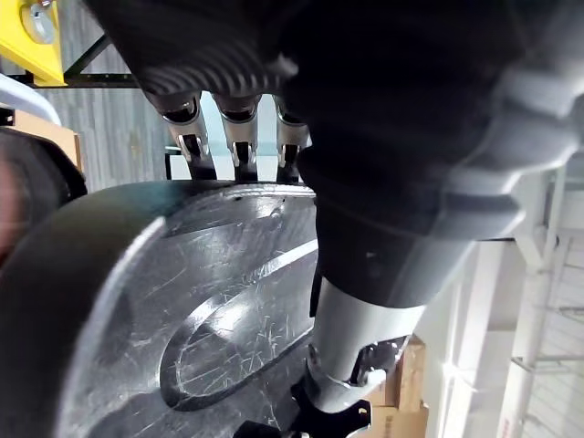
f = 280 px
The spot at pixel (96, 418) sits 13 cm from the camera.
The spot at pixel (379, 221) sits 6 cm from the camera.
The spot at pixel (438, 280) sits 7 cm from the camera.
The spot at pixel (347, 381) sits 11 cm from the camera.
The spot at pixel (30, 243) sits 9 cm from the camera.
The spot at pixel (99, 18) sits 6 cm from the camera.
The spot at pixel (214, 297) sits 18 cm from the camera.
